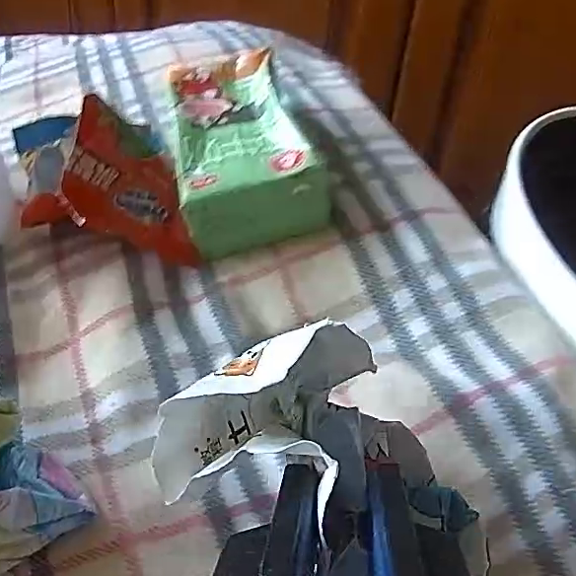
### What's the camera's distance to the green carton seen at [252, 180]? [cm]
19.4 cm

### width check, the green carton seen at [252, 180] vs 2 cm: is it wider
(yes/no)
yes

